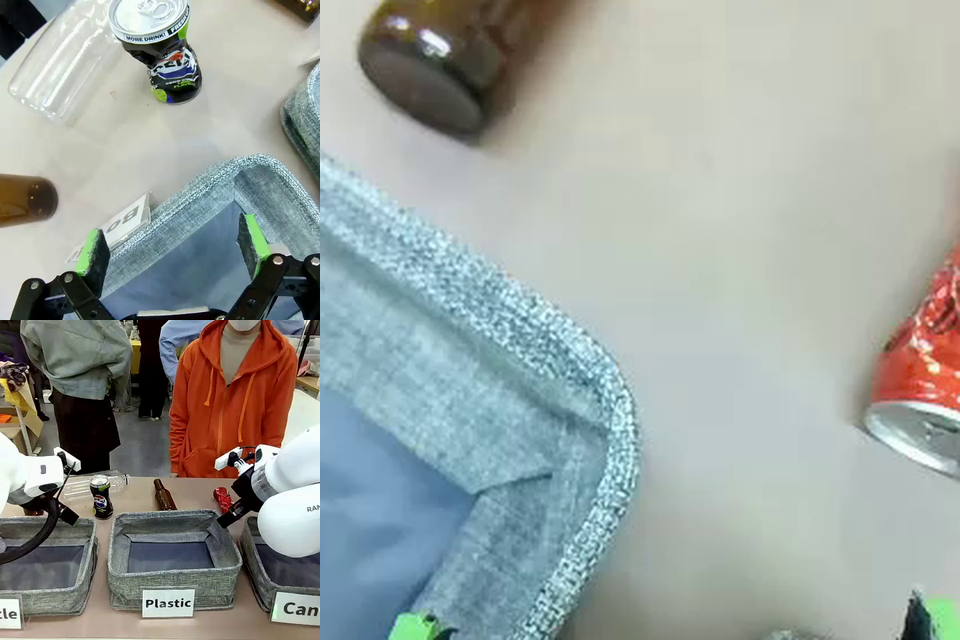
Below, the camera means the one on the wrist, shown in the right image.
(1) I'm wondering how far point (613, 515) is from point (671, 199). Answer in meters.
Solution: 0.147
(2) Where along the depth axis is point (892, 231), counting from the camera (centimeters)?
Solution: 28.9
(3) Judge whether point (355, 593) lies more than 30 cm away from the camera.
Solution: No
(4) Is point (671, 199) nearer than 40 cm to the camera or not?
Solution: Yes
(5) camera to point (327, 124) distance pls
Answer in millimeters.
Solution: 270
